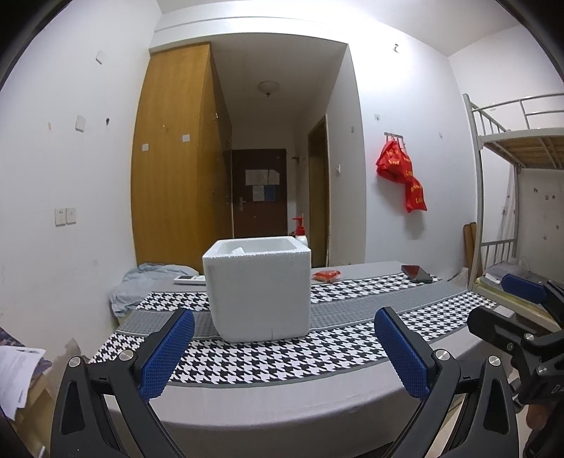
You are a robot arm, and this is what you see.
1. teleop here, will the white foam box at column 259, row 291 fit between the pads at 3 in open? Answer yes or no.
No
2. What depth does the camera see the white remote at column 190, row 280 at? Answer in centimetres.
About 64.0 cm.
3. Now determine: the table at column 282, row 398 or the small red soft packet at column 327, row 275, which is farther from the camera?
The small red soft packet.
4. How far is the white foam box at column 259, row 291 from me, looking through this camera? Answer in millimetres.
Approximately 342 mm.
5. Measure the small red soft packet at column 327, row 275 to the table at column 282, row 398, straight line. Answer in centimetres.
The distance is about 45.3 cm.
